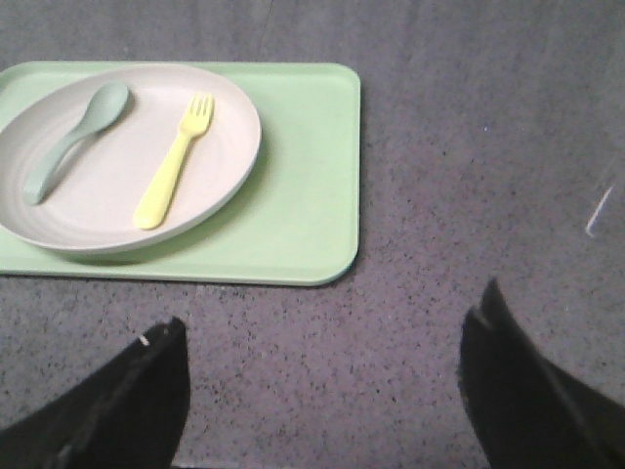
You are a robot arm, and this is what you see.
Question: If this image were spun half a turn, would the gripper appear left of the pale grey-green spoon at (x=104, y=107)?
(a) no (b) yes
Answer: (b)

Question: Which side of the frame should the arm head for if it wants to avoid the fork at (x=150, y=212): left or right?
(a) right (b) left
Answer: (a)

Question: Because of the plate at (x=107, y=171), which side of the frame is the safe lane, right or left?
(a) left (b) right
Answer: (b)

Question: Pushed sideways the short way to the frame's border, which border does the plate at (x=107, y=171) hit, left or right?
(a) right (b) left
Answer: (b)

Question: The fork at (x=150, y=212) should sit in the middle of the final image. Trimming is not allowed, only adding canvas: which side, left or right?
(a) left (b) right
Answer: (a)

Question: If the gripper moved a little to the right in this view, would it get closer to the pale grey-green spoon at (x=104, y=107)?
(a) no (b) yes
Answer: (a)

